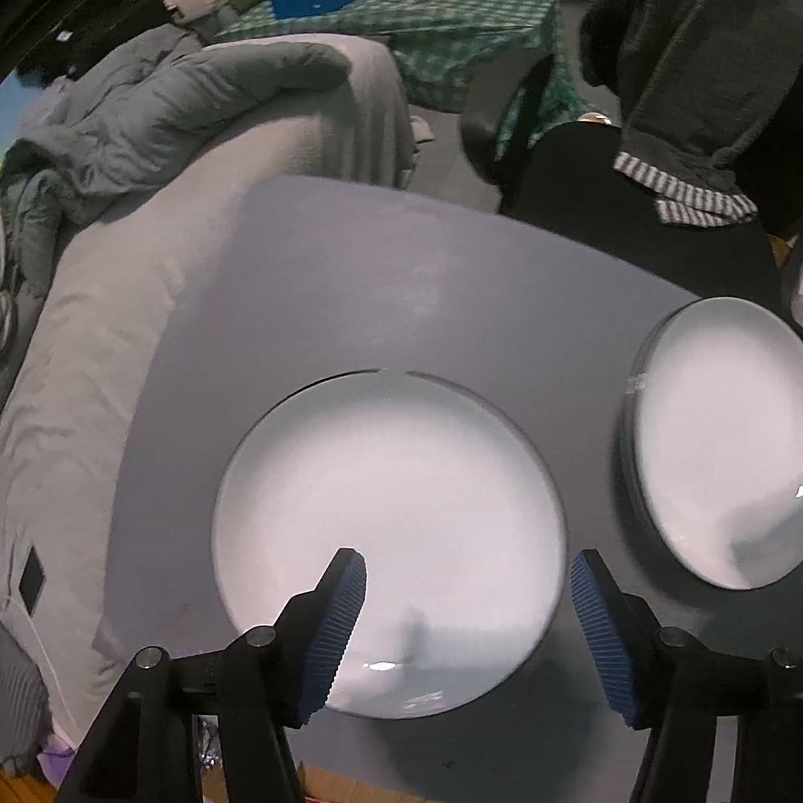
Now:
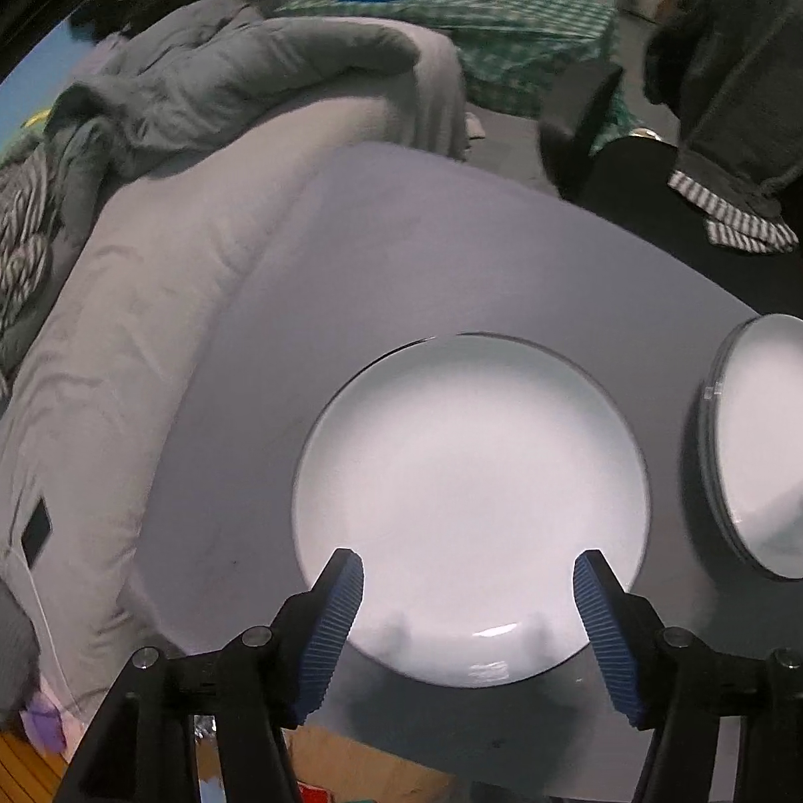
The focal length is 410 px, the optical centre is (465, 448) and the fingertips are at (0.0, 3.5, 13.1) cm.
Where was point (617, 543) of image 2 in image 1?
[537, 567]
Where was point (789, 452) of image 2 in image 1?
[742, 443]
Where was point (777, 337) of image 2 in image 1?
[719, 321]
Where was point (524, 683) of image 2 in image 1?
[462, 710]
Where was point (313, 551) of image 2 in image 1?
[239, 594]
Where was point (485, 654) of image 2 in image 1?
[423, 684]
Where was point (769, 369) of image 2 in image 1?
[712, 356]
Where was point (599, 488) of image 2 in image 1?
[513, 512]
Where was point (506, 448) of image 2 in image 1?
[415, 480]
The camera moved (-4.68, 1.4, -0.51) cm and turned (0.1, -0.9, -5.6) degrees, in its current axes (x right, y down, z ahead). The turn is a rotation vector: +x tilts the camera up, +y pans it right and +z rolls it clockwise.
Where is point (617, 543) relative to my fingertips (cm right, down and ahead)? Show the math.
Same point in image 1: (537, 567)
Lens distortion: too large to triangulate
Depth ≈ 20.2 cm
Right of the camera ≈ 8.0 cm
Down from the camera ≈ 5.1 cm
From the fingertips = (right, down, depth) - fingertips = (8.0, 5.1, 20.2) - (0.0, 3.5, 13.1) = (8.0, 1.6, 7.1) cm
Would closing now pinch that exact spot? no
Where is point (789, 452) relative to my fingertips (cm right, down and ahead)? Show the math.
Same point in image 1: (742, 443)
Lens distortion: too large to triangulate
Depth ≈ 22.0 cm
Right of the camera ≈ 22.6 cm
Down from the camera ≈ 0.3 cm
From the fingertips = (right, down, depth) - fingertips = (22.6, 0.3, 22.0) - (0.0, 3.5, 13.1) = (22.6, -3.2, 8.9) cm
Would closing now pinch that exact spot? no
